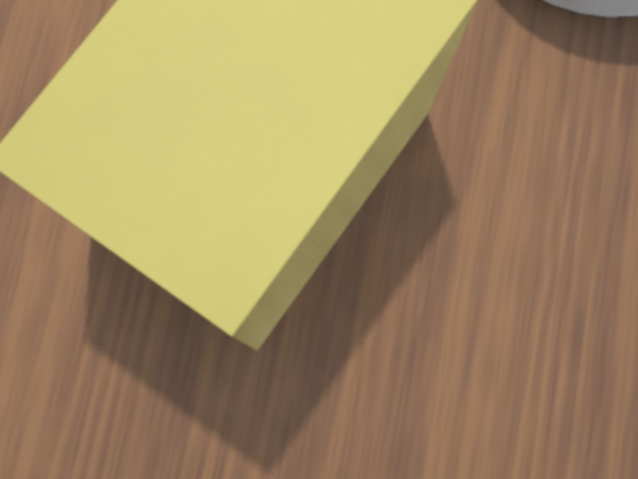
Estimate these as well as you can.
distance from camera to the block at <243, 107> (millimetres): 127
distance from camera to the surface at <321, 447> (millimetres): 173
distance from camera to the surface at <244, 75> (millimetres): 128
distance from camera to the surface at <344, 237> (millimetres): 184
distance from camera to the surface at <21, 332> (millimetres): 178
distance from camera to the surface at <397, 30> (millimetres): 131
